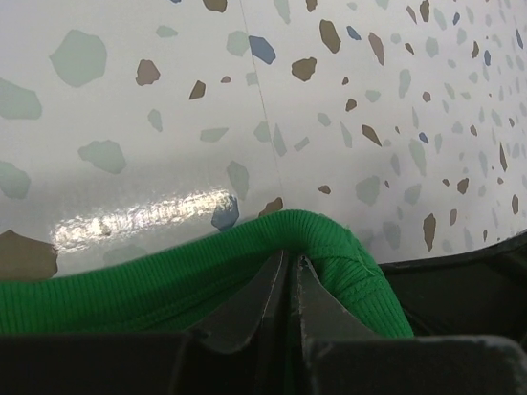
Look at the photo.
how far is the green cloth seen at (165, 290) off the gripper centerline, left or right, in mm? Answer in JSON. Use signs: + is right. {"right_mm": -44}
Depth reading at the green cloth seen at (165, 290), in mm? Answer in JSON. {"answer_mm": 132}
